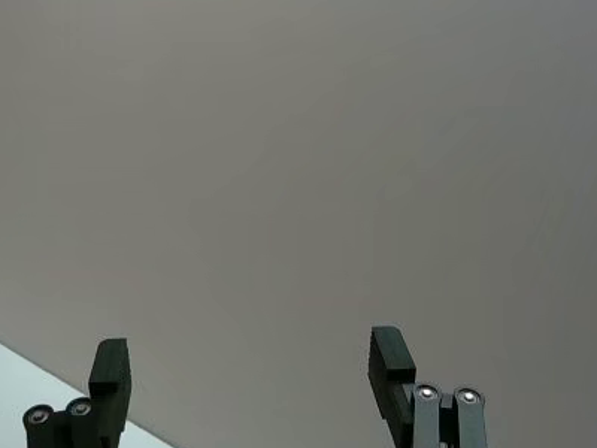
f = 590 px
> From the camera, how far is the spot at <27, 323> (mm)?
Somewhere near 580 mm.
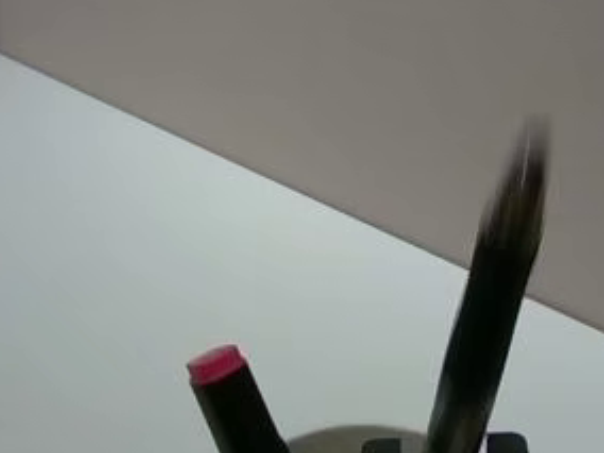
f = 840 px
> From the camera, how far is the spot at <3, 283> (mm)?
Somewhere near 508 mm.
